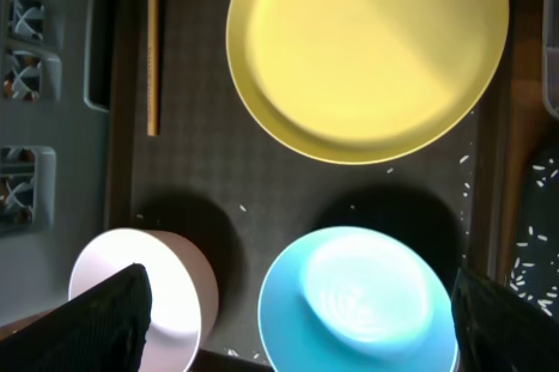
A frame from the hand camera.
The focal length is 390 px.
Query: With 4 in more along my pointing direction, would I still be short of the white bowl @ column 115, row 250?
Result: Yes.
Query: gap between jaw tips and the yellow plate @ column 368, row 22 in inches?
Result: About 8.8 in.
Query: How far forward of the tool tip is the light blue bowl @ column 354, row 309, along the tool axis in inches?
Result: About 5.2 in.
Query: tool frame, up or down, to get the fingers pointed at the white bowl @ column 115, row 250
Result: Down.
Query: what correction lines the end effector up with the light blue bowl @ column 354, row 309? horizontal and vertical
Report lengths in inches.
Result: 1.6 in right, 5.5 in down.
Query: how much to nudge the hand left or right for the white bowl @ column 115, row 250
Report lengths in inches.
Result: 5.6 in left.
